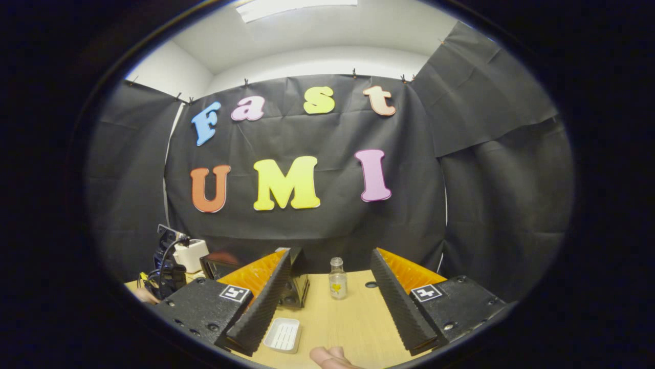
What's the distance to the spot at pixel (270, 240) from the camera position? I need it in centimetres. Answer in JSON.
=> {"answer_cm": 78.9}
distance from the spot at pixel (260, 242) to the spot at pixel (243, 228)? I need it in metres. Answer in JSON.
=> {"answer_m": 0.126}
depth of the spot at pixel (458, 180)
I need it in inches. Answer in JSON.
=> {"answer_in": 25.8}
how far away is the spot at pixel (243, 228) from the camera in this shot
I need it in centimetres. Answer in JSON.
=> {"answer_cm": 79.0}
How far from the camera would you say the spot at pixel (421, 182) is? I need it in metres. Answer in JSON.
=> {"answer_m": 0.809}
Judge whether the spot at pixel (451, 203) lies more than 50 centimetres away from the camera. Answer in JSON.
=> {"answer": true}
